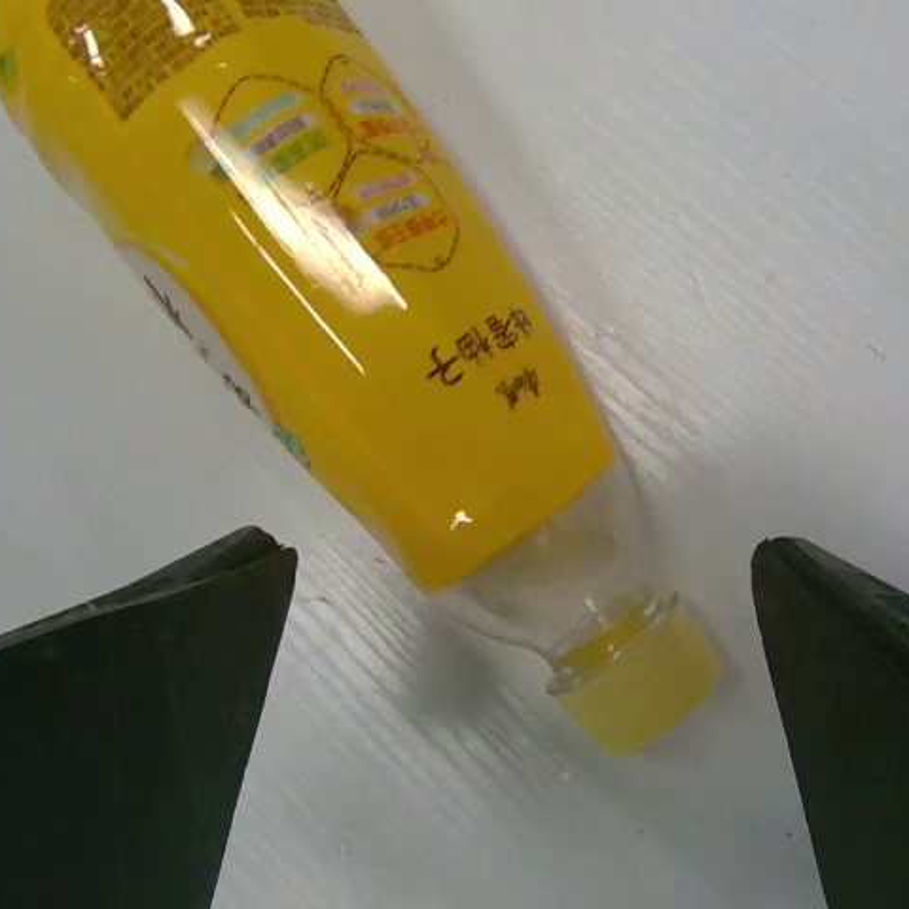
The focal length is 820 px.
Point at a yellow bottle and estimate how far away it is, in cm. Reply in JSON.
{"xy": [216, 118], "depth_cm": 14.1}
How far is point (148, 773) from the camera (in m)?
0.097
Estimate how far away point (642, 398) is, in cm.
18.7
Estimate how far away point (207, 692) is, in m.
0.114
